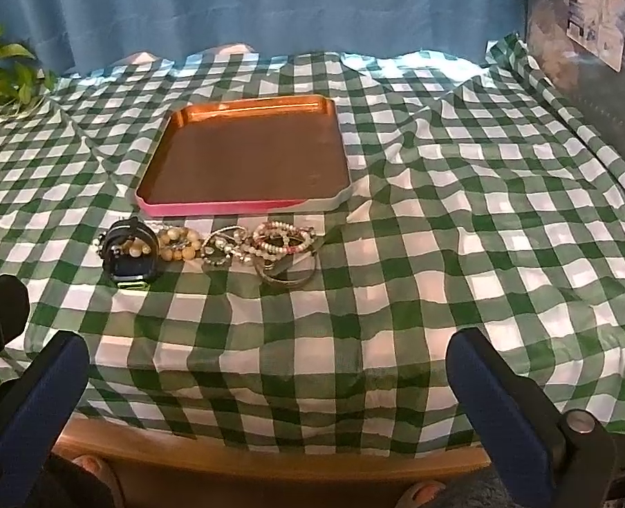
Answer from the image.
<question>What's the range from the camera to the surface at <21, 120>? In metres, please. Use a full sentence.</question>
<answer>From the viewpoint of this photo, the surface at <21, 120> is 0.666 metres away.</answer>
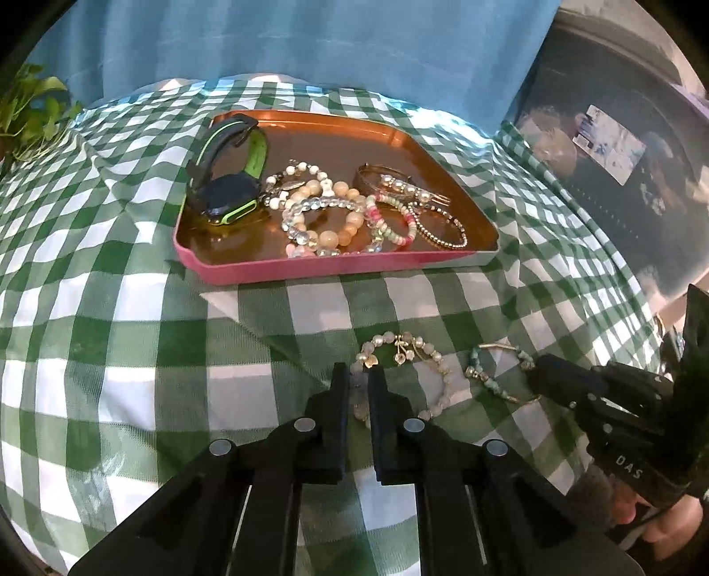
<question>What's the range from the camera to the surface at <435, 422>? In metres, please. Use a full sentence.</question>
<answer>From the viewpoint of this photo, the surface at <435, 422> is 0.125 metres away.</answer>
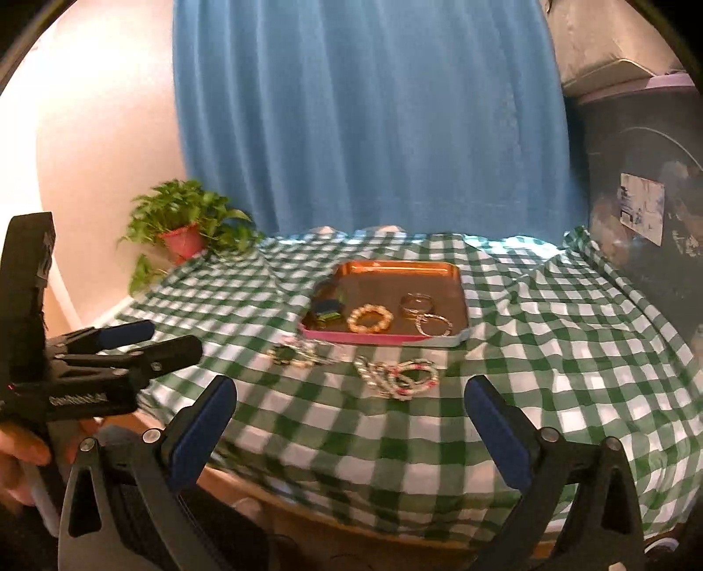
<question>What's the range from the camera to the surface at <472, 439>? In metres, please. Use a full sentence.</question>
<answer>From the viewpoint of this photo, the surface at <472, 439> is 0.214 metres away.</answer>
